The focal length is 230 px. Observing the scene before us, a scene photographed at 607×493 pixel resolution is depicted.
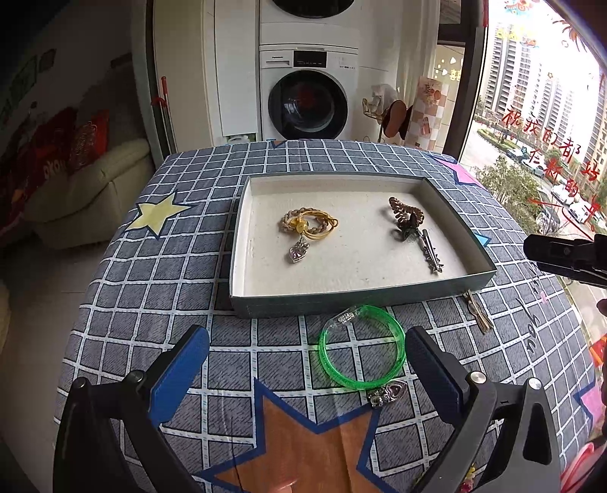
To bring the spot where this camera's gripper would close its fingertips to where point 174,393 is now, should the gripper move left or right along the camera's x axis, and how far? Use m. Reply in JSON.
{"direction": "left", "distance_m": 0.049}

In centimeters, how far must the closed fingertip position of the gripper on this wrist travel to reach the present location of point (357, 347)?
8.4

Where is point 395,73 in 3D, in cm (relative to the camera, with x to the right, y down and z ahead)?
(59.0, -123.5, 110.4)

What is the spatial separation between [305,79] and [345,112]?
11.94 inches

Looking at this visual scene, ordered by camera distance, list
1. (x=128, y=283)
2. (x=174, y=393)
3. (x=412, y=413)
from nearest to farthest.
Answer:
(x=174, y=393) < (x=412, y=413) < (x=128, y=283)

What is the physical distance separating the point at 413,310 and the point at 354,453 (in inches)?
5.78

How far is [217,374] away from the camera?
0.550ft

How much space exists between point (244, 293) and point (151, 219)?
225 millimetres

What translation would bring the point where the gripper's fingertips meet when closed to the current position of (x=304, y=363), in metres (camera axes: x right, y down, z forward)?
(-0.001, 0.050, 0.049)

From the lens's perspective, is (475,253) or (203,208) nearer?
(475,253)

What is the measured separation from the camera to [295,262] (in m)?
0.251

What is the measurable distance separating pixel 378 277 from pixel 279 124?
53.73 inches

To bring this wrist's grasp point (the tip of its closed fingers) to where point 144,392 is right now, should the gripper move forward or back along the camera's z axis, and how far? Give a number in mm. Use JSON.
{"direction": "back", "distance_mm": 77}

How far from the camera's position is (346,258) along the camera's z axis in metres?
0.256

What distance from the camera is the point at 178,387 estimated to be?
71mm

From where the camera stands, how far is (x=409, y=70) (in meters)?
0.988

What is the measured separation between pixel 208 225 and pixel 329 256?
0.557ft

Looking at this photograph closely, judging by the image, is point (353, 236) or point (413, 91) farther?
point (413, 91)

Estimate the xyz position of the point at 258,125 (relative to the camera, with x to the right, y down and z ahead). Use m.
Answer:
(-0.307, -0.865, 1.316)

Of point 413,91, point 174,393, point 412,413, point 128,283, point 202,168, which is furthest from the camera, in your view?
point 413,91

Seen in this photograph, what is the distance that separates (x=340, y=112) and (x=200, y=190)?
1092 mm

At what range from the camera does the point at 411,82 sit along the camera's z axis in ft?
3.389

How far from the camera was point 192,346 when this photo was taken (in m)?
0.087

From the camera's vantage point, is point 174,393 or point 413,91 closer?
point 174,393

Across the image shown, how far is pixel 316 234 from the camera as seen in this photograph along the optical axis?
0.278 metres

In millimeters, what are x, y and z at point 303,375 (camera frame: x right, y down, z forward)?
(-2, 93, 173)

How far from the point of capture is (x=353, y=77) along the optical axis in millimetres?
1100
